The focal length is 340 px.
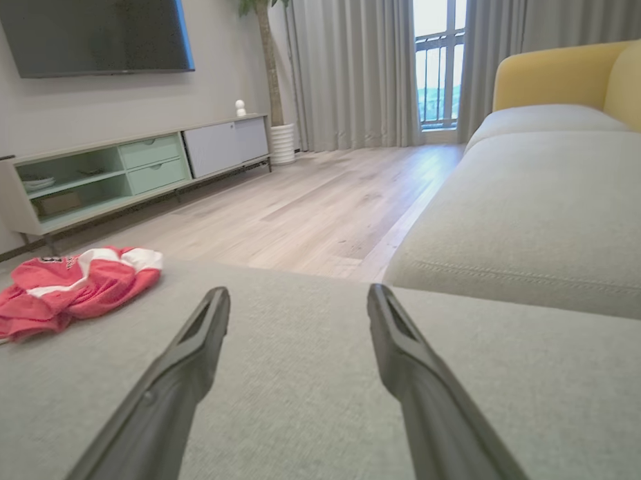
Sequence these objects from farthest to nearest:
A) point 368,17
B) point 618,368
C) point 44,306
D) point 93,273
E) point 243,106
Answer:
1. point 368,17
2. point 243,106
3. point 93,273
4. point 44,306
5. point 618,368

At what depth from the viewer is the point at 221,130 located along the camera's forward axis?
2.521 metres

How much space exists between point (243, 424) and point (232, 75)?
11.018ft

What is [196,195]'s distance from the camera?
2607mm

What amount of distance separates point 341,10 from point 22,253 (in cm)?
339.0

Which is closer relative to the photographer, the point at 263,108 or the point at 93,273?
the point at 93,273

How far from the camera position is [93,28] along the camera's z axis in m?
1.910

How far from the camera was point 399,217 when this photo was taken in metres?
1.647

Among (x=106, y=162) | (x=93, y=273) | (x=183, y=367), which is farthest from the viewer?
(x=106, y=162)

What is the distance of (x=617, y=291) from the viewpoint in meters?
0.393

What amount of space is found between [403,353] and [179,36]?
2976 mm

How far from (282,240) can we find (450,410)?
4.906 ft

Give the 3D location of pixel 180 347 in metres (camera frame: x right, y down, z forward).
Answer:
(-0.035, 0.027, 0.081)

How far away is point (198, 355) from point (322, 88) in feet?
13.210

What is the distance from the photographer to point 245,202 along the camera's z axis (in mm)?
2243

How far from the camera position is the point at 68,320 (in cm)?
33.6

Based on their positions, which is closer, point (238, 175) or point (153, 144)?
point (153, 144)

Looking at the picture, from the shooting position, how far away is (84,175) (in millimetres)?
1869

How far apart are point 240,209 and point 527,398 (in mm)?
2013

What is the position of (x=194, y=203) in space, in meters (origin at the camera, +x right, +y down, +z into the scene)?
(-0.889, -0.259, 2.365)

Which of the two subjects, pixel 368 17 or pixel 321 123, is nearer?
pixel 368 17

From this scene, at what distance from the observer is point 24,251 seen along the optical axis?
5.676ft

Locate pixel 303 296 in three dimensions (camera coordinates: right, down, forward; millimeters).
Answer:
(-18, 60, 354)
